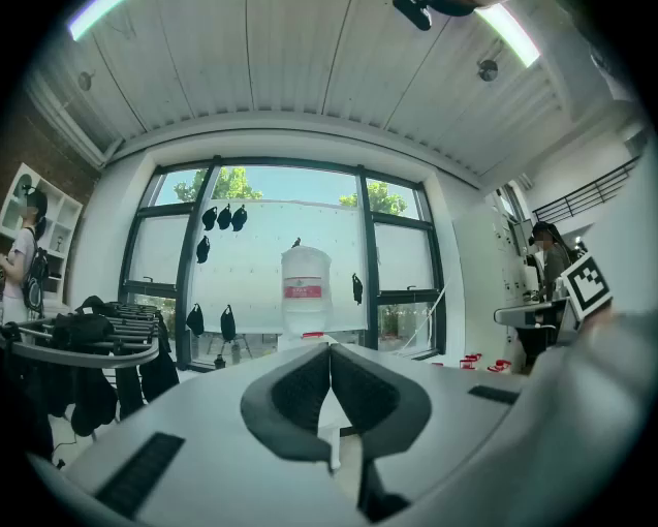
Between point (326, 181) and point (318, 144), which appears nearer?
point (318, 144)

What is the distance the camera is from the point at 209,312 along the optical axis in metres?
1.153

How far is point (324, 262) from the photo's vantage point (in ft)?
2.725

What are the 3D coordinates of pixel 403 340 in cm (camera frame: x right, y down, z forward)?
(78.3, 81.0, 145.7)

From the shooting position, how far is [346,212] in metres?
1.630

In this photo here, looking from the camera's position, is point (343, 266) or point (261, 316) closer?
point (261, 316)

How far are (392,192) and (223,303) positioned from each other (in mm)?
2251

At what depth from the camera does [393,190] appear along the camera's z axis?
185.6cm

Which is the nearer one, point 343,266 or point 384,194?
point 343,266

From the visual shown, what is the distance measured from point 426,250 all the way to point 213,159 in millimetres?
2778

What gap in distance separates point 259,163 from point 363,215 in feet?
4.397

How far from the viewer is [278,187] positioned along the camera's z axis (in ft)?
5.137

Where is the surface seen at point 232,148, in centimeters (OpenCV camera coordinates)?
(-108.9, -131.6, 136.6)

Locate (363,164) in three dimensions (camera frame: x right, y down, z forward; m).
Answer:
(0.422, -1.217, 1.716)

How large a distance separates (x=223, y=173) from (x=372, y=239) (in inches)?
73.91

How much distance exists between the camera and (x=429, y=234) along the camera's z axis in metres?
1.727

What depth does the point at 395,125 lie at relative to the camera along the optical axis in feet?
4.571

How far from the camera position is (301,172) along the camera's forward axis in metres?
1.674

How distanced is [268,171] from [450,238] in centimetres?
223.1

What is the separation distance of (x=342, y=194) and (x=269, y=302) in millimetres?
1376

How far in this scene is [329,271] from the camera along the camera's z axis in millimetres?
867
